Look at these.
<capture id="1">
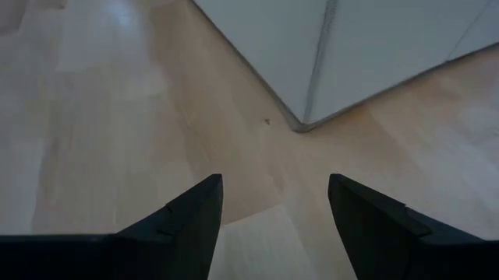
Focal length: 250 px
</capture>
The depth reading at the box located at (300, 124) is 17.1 cm.
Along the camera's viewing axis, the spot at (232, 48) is 23.7 cm out.
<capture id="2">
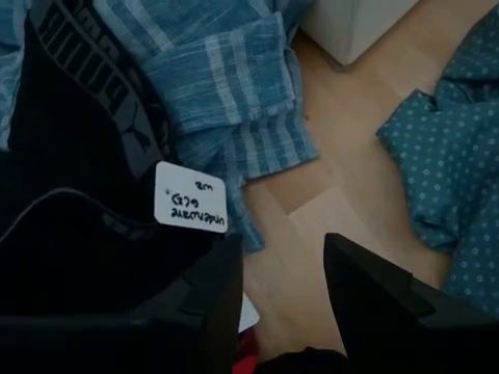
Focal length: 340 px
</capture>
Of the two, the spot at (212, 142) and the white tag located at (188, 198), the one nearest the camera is the white tag located at (188, 198).
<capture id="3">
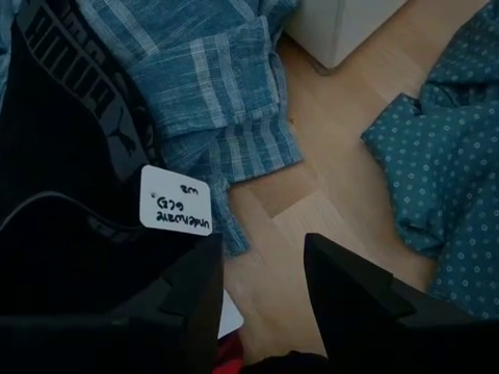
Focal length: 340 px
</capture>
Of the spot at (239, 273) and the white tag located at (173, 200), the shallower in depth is the white tag located at (173, 200).
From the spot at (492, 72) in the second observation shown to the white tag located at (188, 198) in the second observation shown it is 22.8 cm.
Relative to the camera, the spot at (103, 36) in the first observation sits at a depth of 25.4 cm.
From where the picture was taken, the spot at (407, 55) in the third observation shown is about 29.2 cm away.
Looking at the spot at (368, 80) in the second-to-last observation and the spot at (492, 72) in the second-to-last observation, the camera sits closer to the spot at (492, 72) in the second-to-last observation.
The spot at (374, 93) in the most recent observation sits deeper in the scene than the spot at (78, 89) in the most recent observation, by 6.6 cm.
